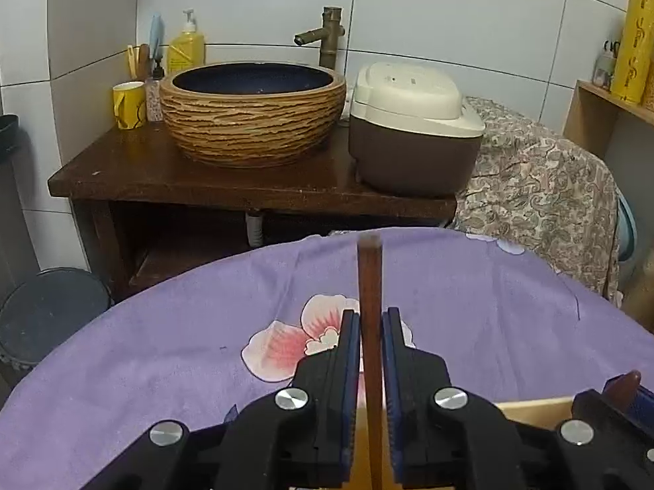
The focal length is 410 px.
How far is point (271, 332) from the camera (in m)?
0.383
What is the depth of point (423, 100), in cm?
59.5
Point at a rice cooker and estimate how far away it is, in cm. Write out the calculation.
Pixel: (416, 136)
Edges: (349, 122), (481, 138)
Size in pixels = sqrt((481 - 349)^2 + (138 - 122)^2) = 133 px
Actual size: about 21.7 cm
Distance = focal length * actual size / size in pixels = 410 * 21.7 / 133 = 66.9 cm
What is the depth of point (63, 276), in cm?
73.2
